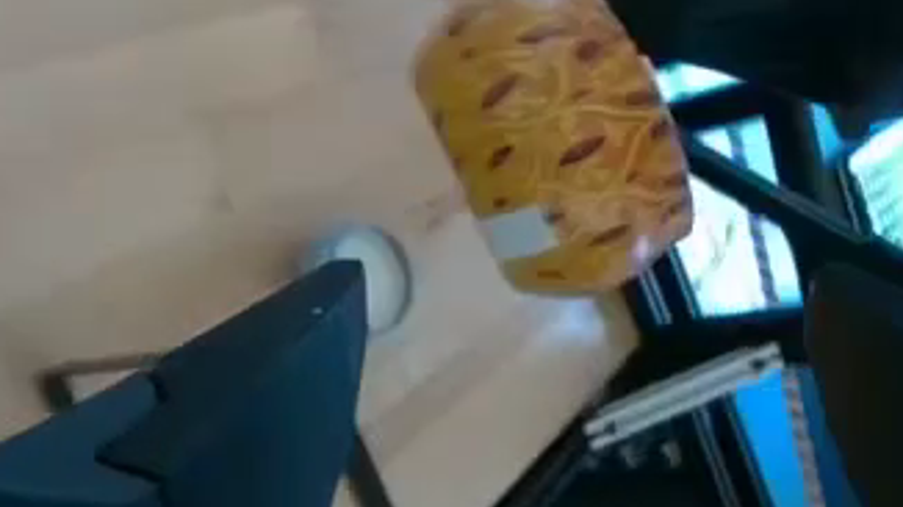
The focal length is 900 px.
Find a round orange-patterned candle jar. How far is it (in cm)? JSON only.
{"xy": [552, 137], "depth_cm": 15.0}
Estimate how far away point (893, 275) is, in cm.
59.4
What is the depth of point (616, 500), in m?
0.782
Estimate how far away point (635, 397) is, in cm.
65.9
